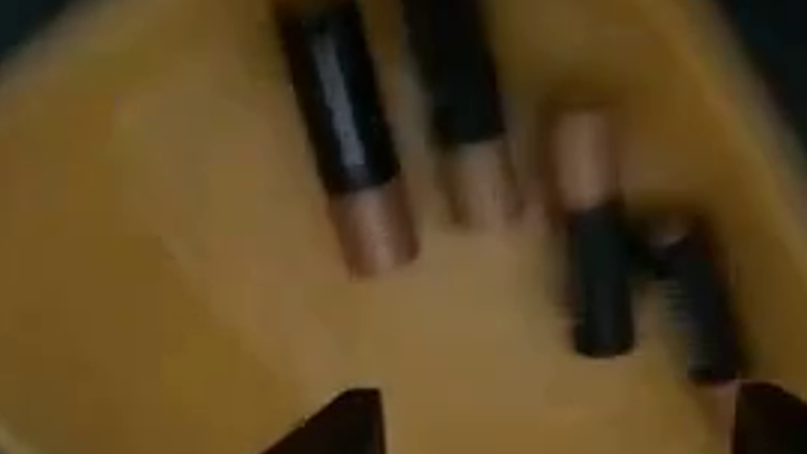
If a crop mistakenly cut the part of the yellow tray at (133, 312) out of the photo, which half was removed, left or right?
left
Would the horizontal pixel coordinate of the centre be larger than that of the yellow tray at (133, 312)?
yes
